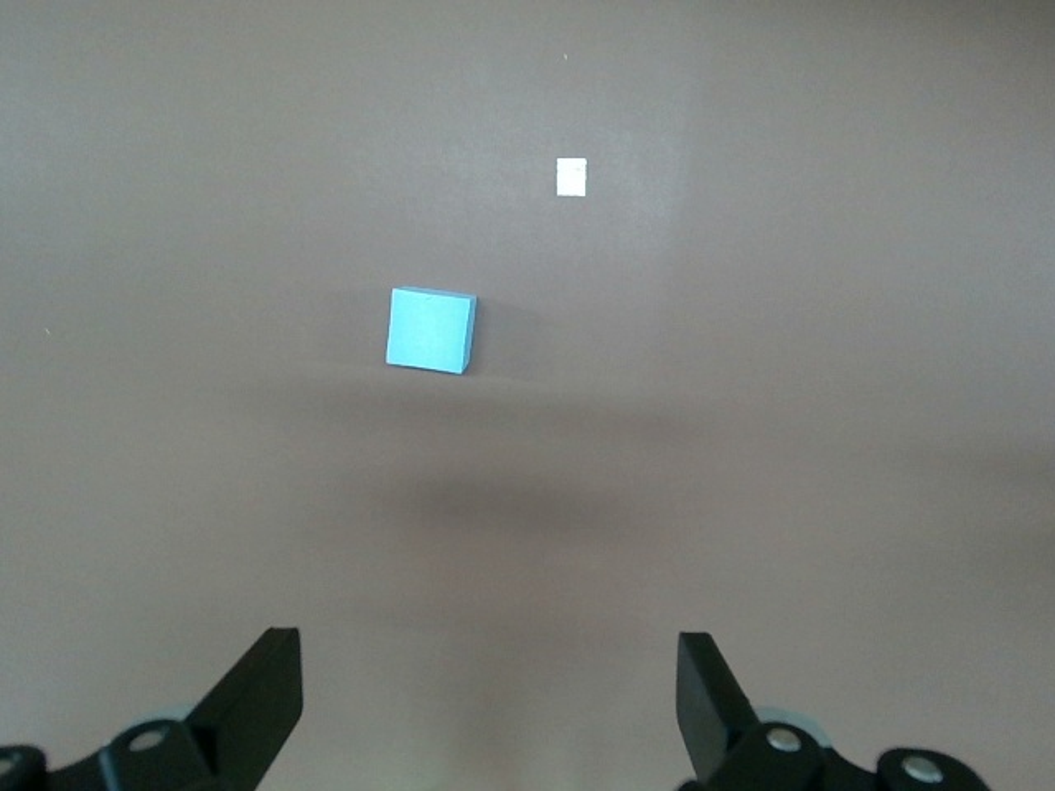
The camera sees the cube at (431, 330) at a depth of 50.8 centimetres.
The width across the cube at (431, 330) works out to 6.8 centimetres.
